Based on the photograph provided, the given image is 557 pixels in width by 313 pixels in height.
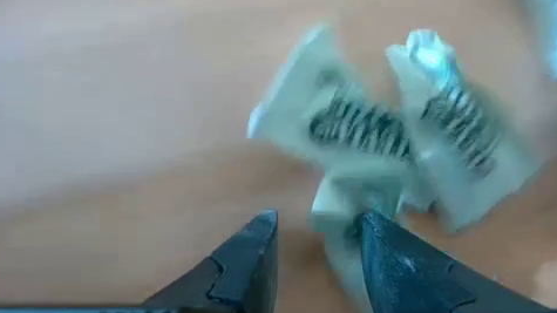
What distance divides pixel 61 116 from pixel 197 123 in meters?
0.038

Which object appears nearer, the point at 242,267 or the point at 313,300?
the point at 242,267

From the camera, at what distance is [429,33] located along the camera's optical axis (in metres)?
0.109

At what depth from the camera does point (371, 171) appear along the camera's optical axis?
109 millimetres

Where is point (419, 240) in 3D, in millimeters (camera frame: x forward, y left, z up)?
(86, -32, -19)

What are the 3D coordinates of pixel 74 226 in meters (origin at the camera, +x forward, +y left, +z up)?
(0.109, 0.058, -0.020)

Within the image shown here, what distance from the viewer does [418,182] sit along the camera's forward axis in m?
0.111

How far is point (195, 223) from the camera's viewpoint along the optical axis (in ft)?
0.365

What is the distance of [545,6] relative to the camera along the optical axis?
0.364 ft

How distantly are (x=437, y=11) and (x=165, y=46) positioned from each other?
80 mm

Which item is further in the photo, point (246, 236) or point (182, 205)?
point (182, 205)

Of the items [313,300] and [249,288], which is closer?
[249,288]

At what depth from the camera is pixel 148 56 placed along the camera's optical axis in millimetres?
108

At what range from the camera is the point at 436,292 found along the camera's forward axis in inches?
2.54

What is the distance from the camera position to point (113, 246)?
11.0cm

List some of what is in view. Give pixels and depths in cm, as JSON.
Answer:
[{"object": "Stevia sachet", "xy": [364, 202], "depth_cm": 11.0}]

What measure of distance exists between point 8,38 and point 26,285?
2.74 inches

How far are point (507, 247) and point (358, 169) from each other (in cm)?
5.7
